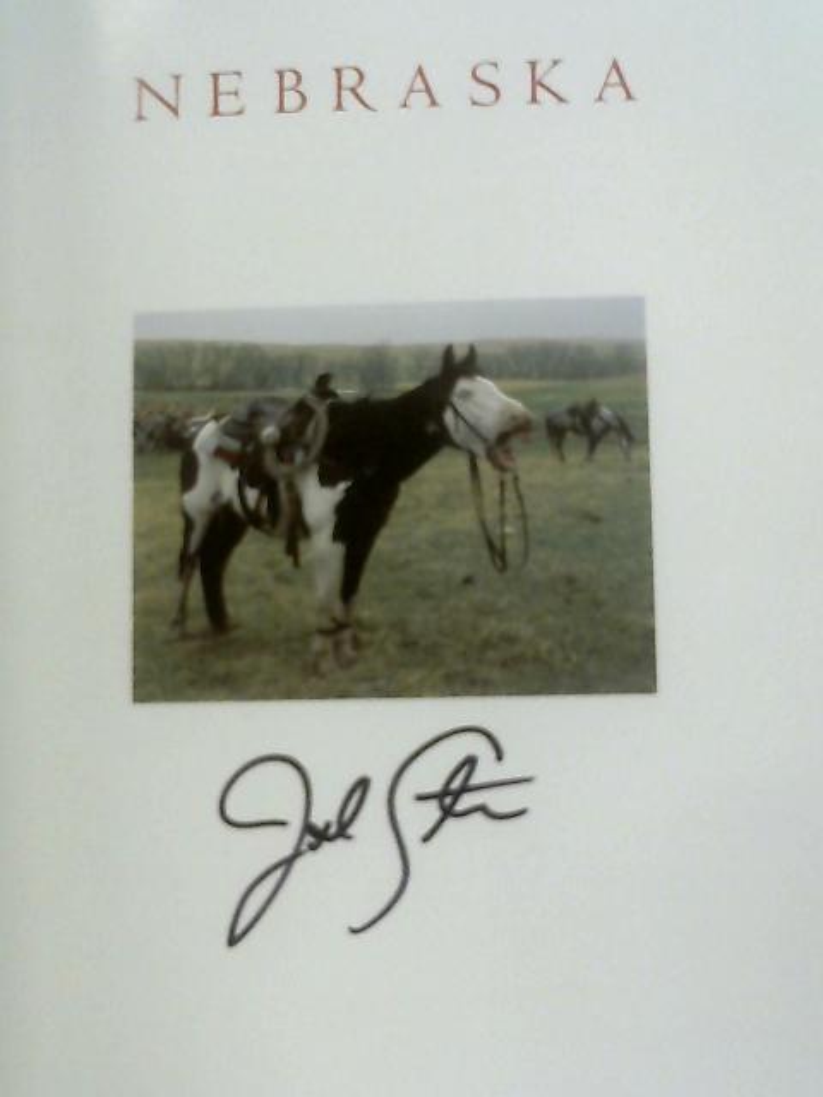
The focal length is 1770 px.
(1) What depth would a depth sensor at the camera report for the rectangular photograph, in mm?
Solution: It's 485 mm away.
(2) What depth would a depth sensor at the camera report for the black ink signature at (350, 815), in mm?
Solution: It's 476 mm away.
(3) would the rectangular photograph be more than 70 mm across
Solution: Yes
